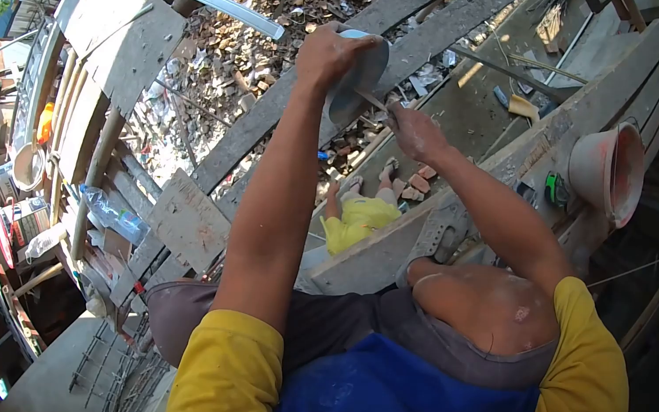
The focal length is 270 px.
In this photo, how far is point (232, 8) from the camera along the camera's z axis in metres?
0.452

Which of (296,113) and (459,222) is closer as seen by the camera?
(296,113)

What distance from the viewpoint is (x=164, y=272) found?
702 millimetres

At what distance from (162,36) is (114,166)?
0.502 meters

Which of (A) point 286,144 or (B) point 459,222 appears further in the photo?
(B) point 459,222

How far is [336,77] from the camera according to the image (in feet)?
1.058

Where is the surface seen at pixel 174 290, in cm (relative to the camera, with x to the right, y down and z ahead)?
(-17.2, 9.6, 25.4)

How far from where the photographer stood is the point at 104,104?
0.607m

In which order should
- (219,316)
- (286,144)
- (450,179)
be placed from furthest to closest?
(450,179) > (286,144) > (219,316)

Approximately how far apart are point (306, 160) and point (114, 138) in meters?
0.783

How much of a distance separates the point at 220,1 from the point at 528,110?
250.2 centimetres

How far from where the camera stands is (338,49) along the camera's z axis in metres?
0.306

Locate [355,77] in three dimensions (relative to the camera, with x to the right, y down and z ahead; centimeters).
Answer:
(4.8, -24.3, 47.0)

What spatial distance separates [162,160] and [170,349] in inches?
131.02

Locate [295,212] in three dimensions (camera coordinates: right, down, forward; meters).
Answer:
(-0.035, 0.007, 0.281)

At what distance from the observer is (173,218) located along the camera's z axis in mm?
628

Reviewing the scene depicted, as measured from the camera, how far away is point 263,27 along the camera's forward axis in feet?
1.534

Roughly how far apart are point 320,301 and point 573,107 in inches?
28.86

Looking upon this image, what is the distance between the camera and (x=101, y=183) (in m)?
0.729

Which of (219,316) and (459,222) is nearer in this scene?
(219,316)

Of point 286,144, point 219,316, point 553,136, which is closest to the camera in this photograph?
point 219,316

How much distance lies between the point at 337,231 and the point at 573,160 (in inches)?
40.27

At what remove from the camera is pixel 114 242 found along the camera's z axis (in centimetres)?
76.0
